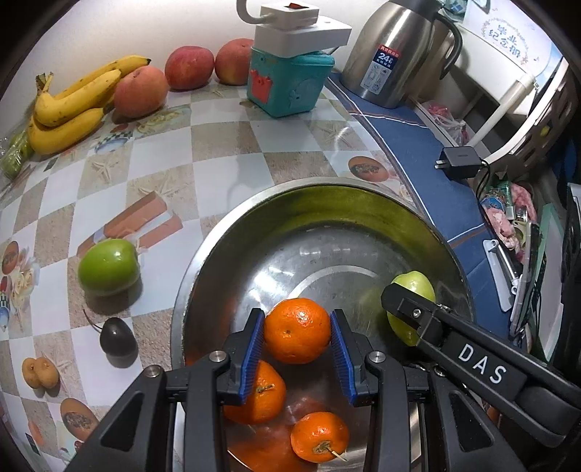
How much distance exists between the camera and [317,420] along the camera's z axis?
4.19 inches

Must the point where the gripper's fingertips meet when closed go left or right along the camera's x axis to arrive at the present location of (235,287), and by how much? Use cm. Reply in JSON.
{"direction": "left", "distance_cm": 3.8}

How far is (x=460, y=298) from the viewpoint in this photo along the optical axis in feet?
0.521

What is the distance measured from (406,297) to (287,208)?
0.324 ft

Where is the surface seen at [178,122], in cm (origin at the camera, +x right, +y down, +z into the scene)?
(-12.9, -14.8, 19.2)

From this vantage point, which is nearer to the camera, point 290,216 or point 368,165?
point 290,216

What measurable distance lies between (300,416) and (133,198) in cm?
21.4

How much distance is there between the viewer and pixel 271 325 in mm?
109

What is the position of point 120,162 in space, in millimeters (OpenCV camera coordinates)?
(-174, -93, 159)

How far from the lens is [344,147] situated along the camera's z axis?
23.1 centimetres

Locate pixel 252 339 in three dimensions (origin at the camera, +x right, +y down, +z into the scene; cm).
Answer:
(-1.8, 3.6, 9.0)

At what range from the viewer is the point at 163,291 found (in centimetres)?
13.4

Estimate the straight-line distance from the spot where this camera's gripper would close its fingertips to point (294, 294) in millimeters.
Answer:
26

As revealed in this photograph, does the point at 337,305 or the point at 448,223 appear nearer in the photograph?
the point at 337,305

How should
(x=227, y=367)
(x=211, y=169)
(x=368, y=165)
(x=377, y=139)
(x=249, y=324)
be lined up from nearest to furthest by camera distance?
1. (x=227, y=367)
2. (x=249, y=324)
3. (x=211, y=169)
4. (x=368, y=165)
5. (x=377, y=139)

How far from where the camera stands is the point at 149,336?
0.120 m

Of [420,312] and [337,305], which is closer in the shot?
[420,312]

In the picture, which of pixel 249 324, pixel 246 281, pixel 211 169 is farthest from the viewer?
pixel 211 169

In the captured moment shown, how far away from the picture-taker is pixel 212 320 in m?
0.122

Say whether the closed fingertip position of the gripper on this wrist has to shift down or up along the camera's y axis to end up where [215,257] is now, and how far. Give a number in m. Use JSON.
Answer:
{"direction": "up", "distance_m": 0.034}

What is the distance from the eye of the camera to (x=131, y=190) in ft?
0.500

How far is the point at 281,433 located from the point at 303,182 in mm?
175

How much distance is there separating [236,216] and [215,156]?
0.094 metres

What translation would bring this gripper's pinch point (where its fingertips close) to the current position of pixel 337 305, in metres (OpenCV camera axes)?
(0.032, 0.002, 0.029)

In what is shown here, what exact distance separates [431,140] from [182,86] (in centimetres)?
42.2

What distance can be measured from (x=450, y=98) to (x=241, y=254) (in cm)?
75.0

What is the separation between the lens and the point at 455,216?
9.58 inches
